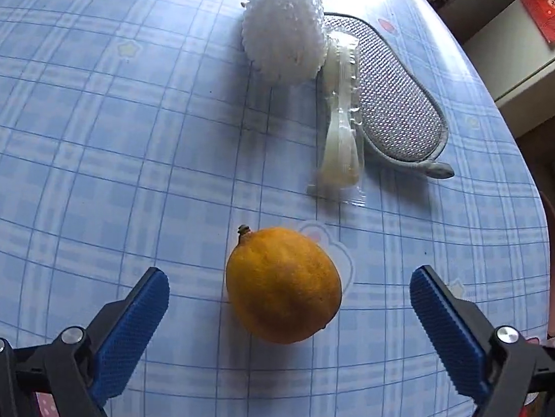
For the log: distance between the orange citrus fruit at pixel (x=283, y=284) and the tabletop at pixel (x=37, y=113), in millimetres?
About 163 mm

Width across the orange citrus fruit, please. (in millimetres)
About 49 mm

Checking: how far is the tabletop from my camera right now, in millimetres?
About 132 mm

Checking: how far is the orange citrus fruit from my camera right now, in millimetres?
About 116 mm

